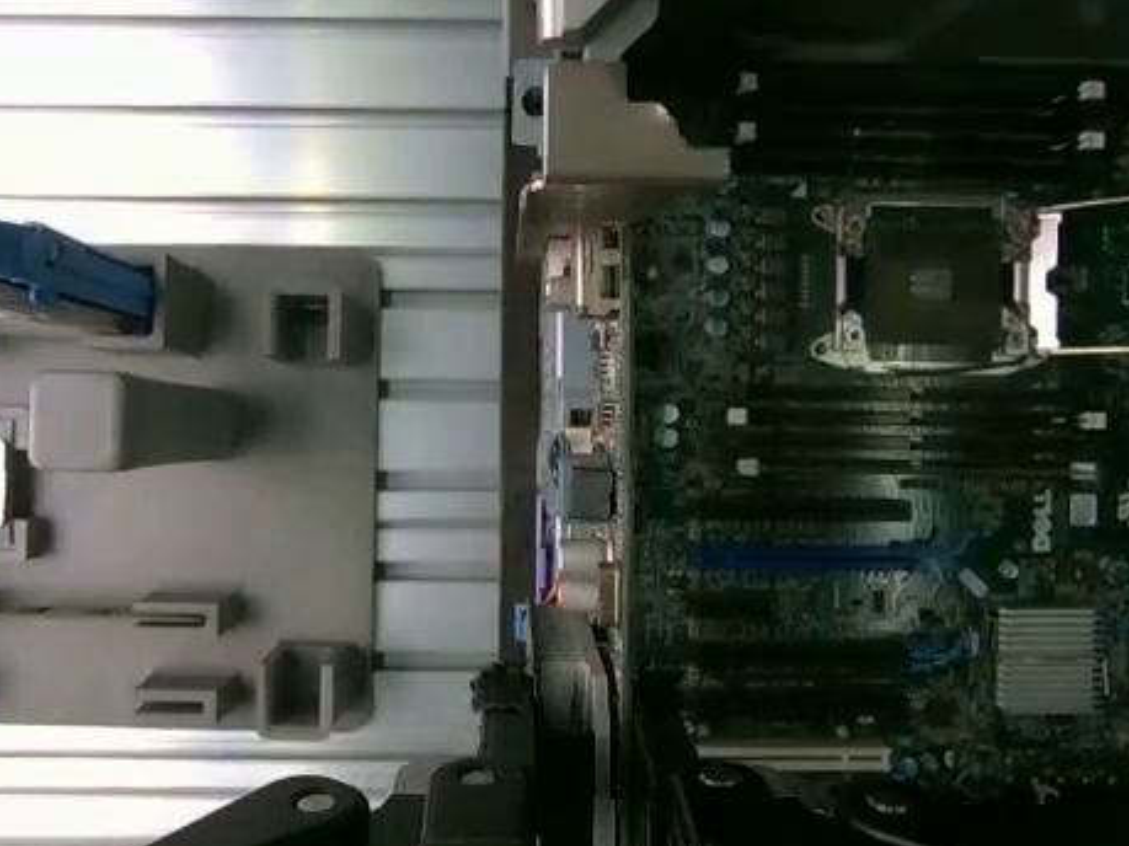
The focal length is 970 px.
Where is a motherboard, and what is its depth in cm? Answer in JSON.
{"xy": [938, 507], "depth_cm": 40.9}
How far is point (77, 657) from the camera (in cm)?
41.7
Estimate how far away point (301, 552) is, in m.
0.420
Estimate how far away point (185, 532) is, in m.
0.419
